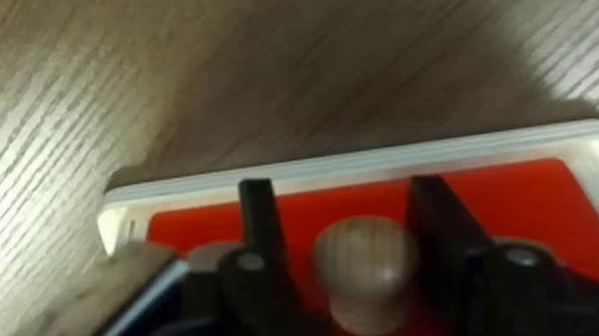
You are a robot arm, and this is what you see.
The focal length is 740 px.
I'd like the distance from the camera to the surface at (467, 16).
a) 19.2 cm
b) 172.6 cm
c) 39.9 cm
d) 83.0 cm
a)
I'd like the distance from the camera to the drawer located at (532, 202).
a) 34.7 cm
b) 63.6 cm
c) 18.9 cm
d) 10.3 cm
c)
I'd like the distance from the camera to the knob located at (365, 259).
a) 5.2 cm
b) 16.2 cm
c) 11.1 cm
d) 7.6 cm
b)
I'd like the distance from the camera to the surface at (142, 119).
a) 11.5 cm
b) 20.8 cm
b)
